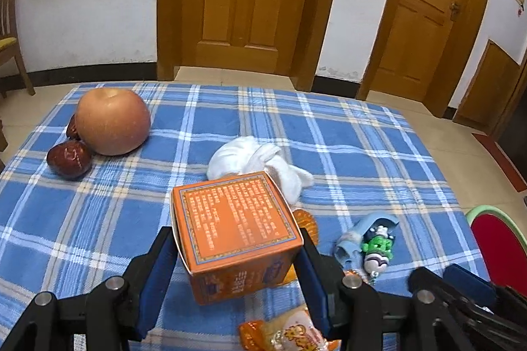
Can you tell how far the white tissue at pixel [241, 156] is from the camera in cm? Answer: ~20.4 centimeters
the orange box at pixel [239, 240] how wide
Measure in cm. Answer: ~4.9 centimeters
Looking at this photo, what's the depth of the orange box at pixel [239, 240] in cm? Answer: ~9.7 centimeters
